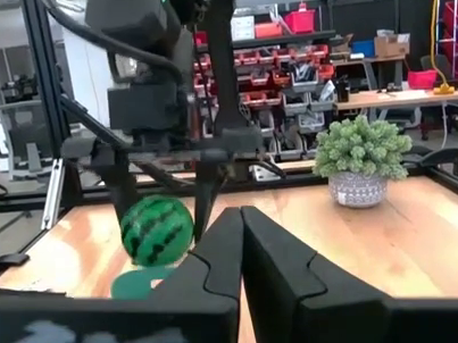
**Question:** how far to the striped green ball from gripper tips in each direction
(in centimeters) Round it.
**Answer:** left by 5 centimeters, down by 9 centimeters and forward by 15 centimeters

